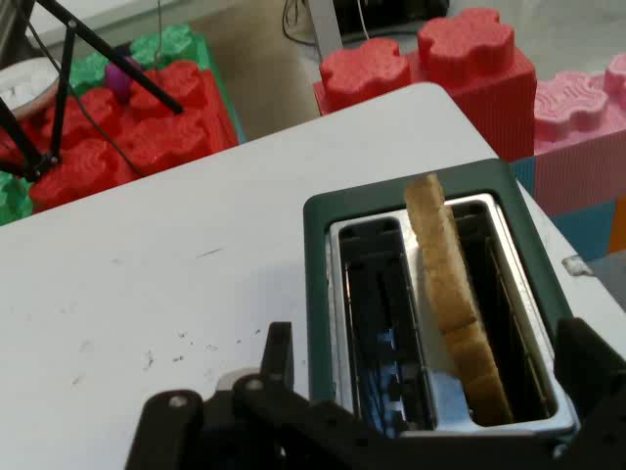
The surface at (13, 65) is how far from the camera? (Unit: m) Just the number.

1.098

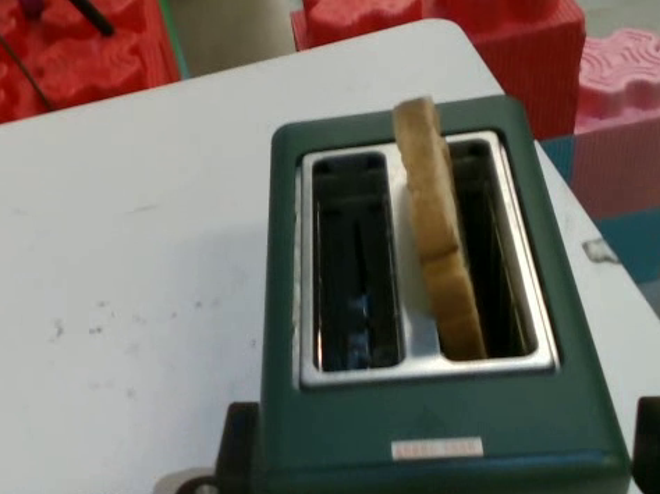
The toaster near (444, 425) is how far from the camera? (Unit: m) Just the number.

0.292

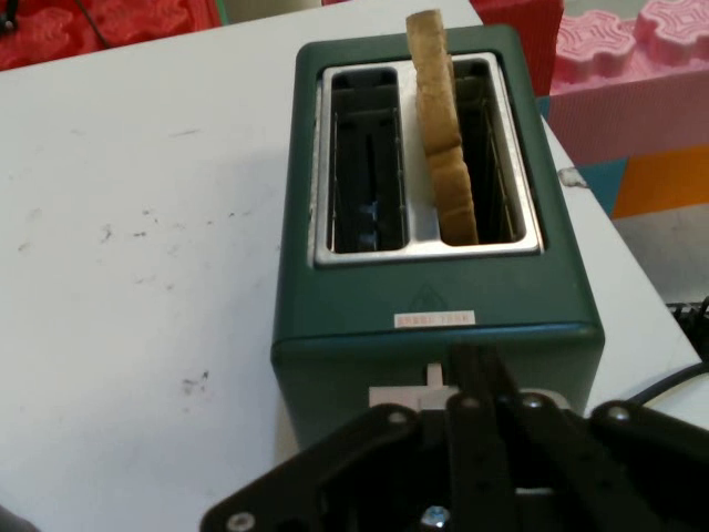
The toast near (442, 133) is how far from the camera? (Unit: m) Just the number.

0.272

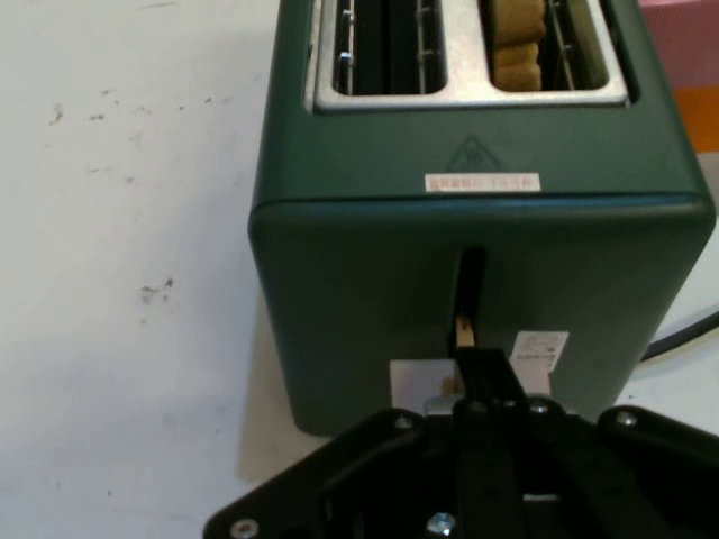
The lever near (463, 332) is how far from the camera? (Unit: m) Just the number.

0.211

